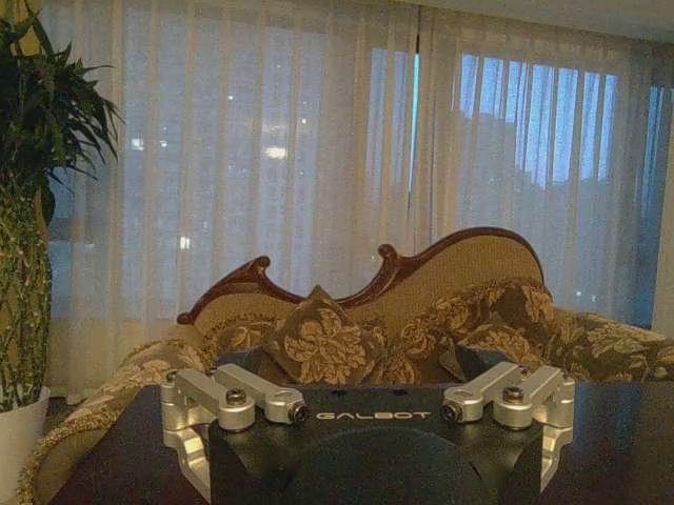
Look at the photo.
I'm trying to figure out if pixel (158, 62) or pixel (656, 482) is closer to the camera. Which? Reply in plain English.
In this photo, of pixel (158, 62) and pixel (656, 482), the one closer to the camera is pixel (656, 482).
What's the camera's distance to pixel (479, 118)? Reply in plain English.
The camera sees pixel (479, 118) at a depth of 262 centimeters.
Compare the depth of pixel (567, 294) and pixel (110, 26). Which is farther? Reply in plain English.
When pixel (567, 294) and pixel (110, 26) are compared by camera distance, the farther is pixel (567, 294).
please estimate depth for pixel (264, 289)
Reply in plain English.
In camera coordinates, pixel (264, 289) has a depth of 181 centimeters.
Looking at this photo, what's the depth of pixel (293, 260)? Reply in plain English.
In this image, the depth of pixel (293, 260) is roughly 248 centimeters.
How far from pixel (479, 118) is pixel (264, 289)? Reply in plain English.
Going straight from pixel (264, 289) to pixel (479, 118) covers 179 centimeters.
